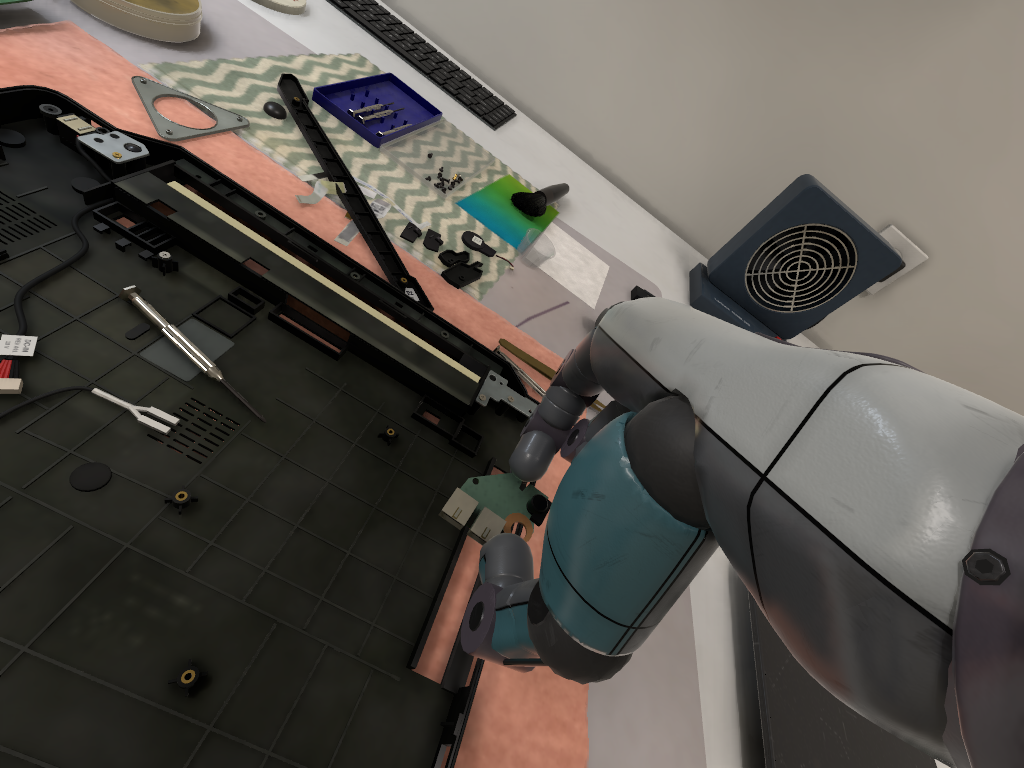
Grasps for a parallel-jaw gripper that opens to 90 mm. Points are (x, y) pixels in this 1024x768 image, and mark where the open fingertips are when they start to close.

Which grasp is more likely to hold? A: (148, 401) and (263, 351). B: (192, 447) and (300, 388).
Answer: A

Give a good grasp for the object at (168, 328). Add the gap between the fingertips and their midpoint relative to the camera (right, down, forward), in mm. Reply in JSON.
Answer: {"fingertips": [[127, 363], [210, 317]], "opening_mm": 44, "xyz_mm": [-167, -22, 215]}

